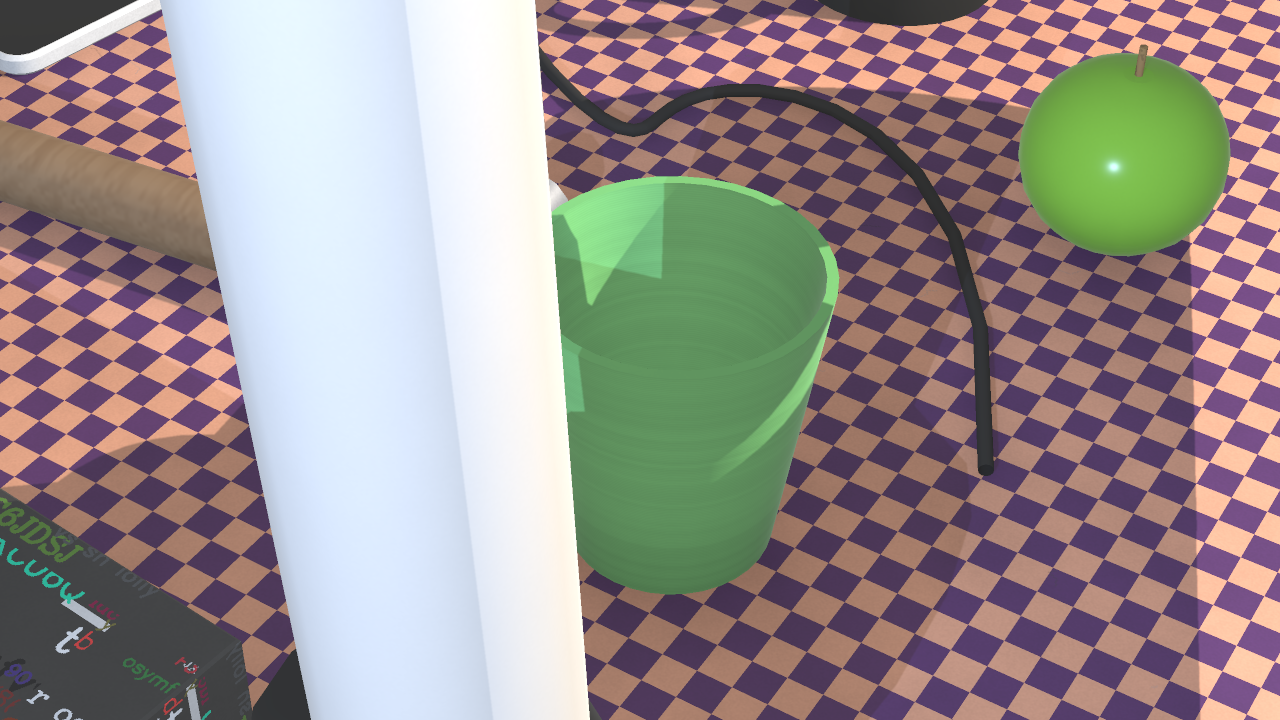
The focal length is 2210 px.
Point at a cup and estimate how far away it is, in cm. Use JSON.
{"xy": [685, 434], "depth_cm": 54.2}
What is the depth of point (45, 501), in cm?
61.6
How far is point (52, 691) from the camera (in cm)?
49.0
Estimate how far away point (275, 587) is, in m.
0.59
